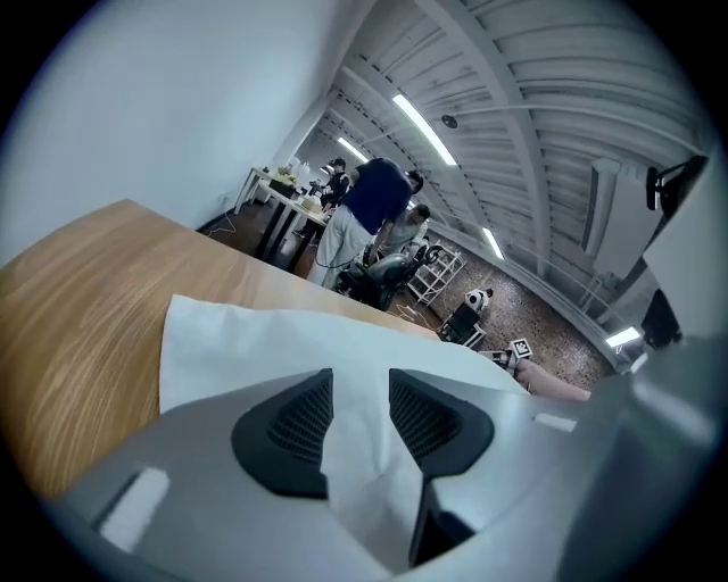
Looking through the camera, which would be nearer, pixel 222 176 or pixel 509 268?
pixel 222 176

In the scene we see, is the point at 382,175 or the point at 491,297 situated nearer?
the point at 382,175

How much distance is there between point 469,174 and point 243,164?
12.336 ft

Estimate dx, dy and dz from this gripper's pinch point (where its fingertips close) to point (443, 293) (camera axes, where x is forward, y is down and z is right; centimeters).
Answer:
(490.5, 11.3, 250.3)

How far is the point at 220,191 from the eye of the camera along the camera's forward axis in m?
1.358

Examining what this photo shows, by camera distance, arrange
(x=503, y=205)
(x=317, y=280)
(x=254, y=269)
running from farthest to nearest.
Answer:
1. (x=503, y=205)
2. (x=317, y=280)
3. (x=254, y=269)

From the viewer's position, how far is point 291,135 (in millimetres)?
2573

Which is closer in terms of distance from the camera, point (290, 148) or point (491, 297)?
point (290, 148)

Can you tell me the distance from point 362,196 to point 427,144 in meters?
2.941

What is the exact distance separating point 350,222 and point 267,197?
3217 millimetres

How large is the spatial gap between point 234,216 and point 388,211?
230.1 cm

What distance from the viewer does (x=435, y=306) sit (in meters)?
5.049

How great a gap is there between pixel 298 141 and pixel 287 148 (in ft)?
0.893

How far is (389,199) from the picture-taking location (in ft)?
4.002

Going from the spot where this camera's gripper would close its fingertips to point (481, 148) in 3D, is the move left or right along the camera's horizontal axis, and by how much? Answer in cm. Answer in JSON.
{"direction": "right", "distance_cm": 179.3}

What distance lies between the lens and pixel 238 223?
2012 mm

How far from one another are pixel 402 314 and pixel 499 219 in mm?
3192

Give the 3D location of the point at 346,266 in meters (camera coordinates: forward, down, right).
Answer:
(1.584, -0.206, -0.146)

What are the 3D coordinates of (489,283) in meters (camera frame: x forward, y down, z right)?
(4.103, -0.136, 3.531)

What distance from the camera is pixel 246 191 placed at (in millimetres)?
2076

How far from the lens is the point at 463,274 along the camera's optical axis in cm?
474.8

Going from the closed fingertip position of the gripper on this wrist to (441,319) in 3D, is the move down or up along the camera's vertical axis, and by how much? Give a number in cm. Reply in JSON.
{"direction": "down", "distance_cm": 88.1}

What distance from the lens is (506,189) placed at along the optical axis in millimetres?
2187

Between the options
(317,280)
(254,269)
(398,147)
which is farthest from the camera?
(398,147)

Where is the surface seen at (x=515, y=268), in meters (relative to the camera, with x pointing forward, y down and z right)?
(3.598, -0.518, 4.039)

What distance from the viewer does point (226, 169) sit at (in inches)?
48.43

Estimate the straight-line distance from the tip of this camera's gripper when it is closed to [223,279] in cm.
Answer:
31.4
